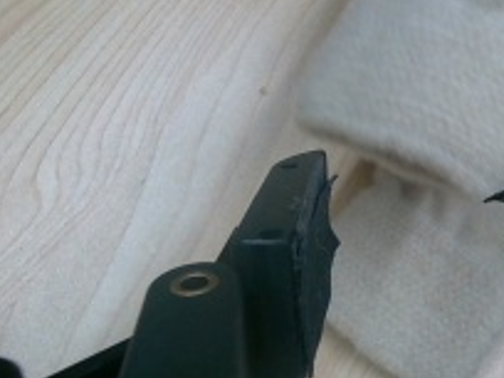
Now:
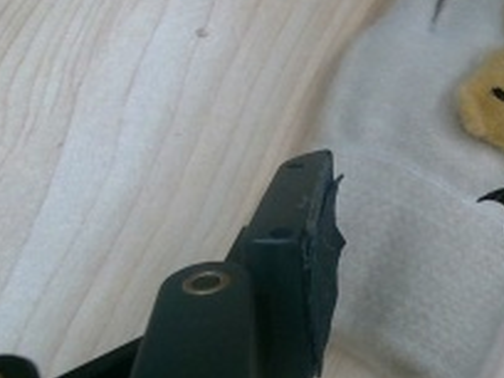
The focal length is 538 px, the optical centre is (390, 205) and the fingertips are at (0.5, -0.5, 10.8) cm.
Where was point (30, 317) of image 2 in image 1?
[111, 327]
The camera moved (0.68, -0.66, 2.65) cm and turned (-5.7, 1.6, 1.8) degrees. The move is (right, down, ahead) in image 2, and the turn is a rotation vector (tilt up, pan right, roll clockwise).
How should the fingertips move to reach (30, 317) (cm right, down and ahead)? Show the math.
Match in image 1: (111, 327)
Lens distortion: small
Corrected for the turn = (111, 327) rotated by (5.7, -1.6, -1.8) degrees = (100, 282)
Disparity in x = 100 - 30 = 70 px
Pixels from centre = 100 - 390 = -290 px
Depth = (focal length · move right - pixels from centre · move ahead) / disparity = (538 · 0.68 - (-290) · 2.65) / 70 = (365.84 - (-768.5)) / 70 = 1134.34 / 70 = 16.2 cm
Right of the camera = (x - centre x) · depth / focal length = (30 - 390) · 16.2 / 538 = -10.8 cm
Down from the camera = (y - centre y) · depth / focal length = (317 - 205) · 16.2 / 538 = 3.4 cm
From the fingertips = (right, down, depth) - fingertips = (-10.8, 3.4, 16.2) - (0.5, -0.5, 10.8) = (-11.3, 3.9, 5.4) cm
Between the fingers? no
